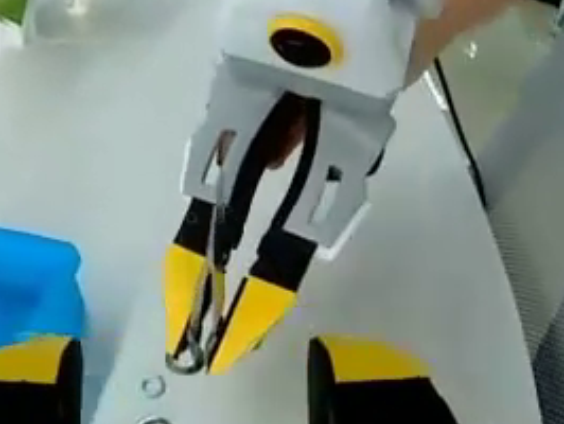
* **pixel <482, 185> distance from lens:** 37.7 centimeters.
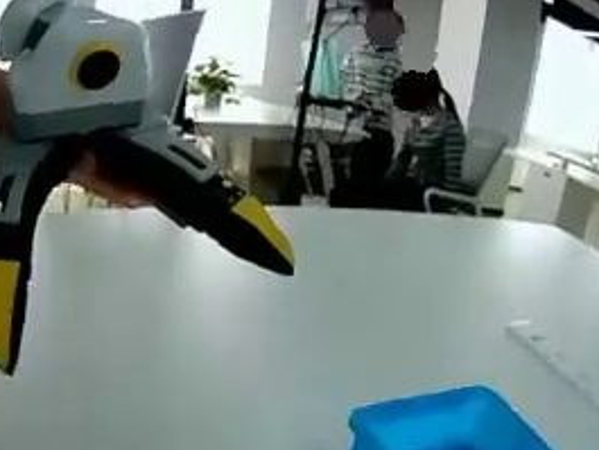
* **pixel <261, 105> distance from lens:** 365.5 centimeters.
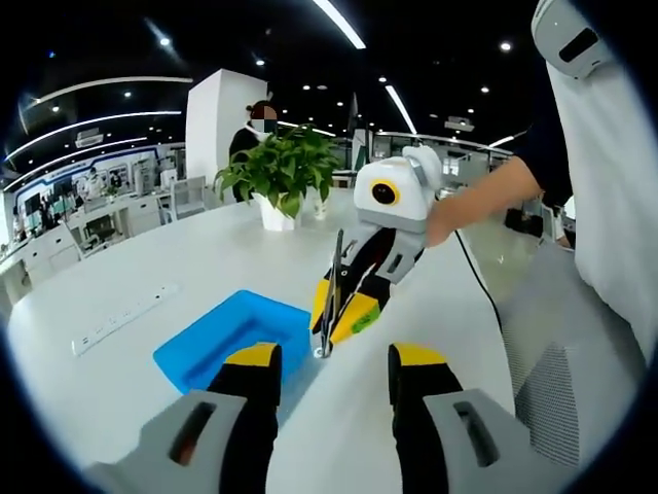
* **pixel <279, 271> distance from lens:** 44.7 centimeters.
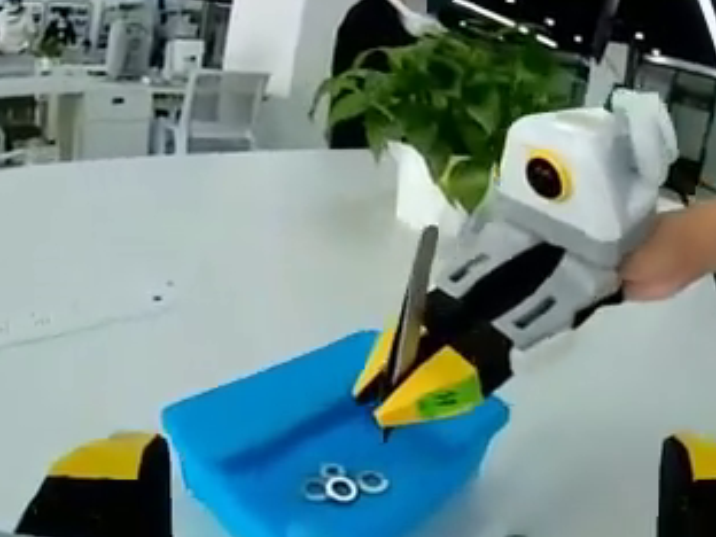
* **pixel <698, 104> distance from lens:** 416.9 centimeters.
